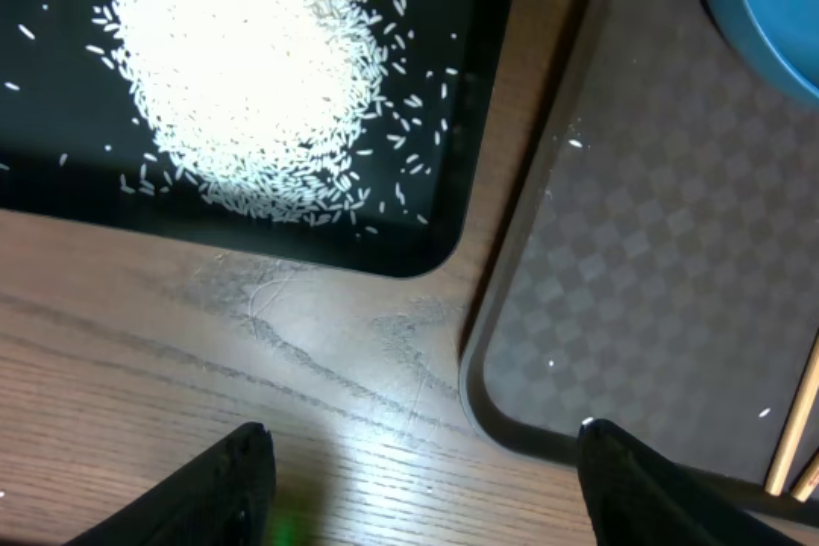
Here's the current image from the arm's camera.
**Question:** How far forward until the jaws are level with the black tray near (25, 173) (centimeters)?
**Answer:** 14.9 centimeters

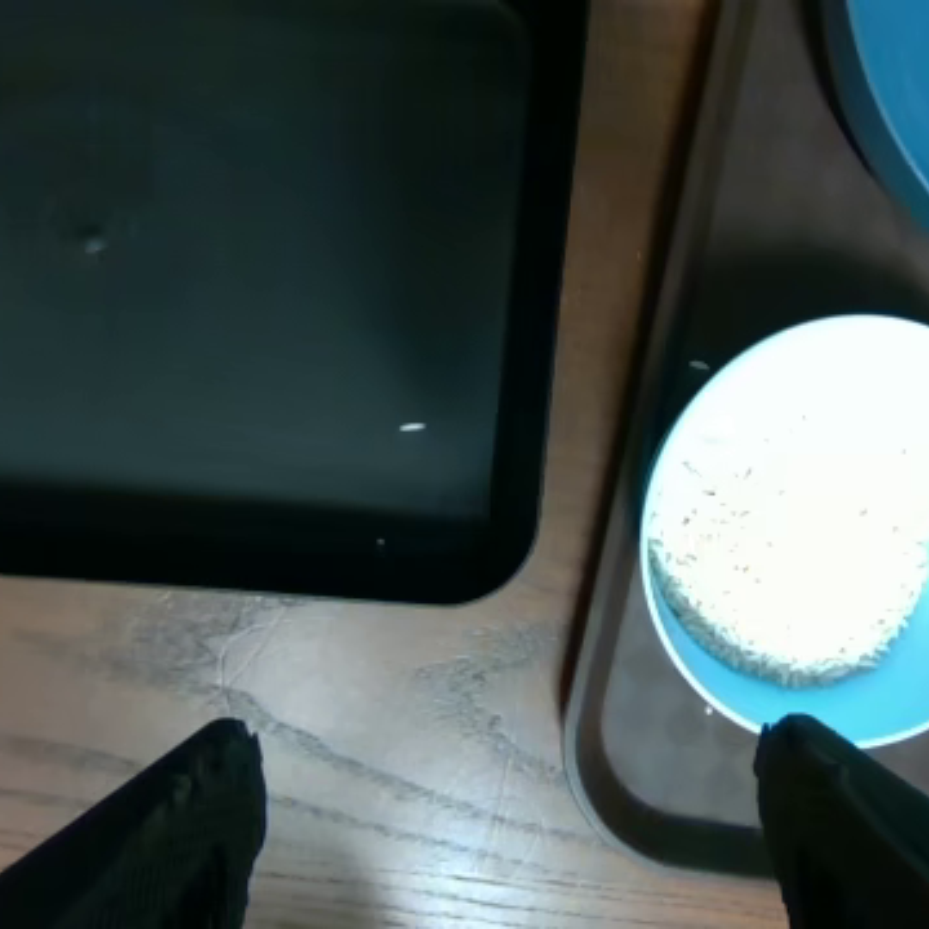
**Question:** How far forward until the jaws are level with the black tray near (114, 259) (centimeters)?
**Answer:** 17.6 centimeters

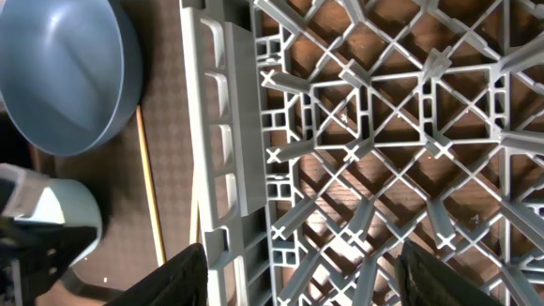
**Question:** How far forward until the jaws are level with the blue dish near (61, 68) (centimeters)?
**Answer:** 31.7 centimeters

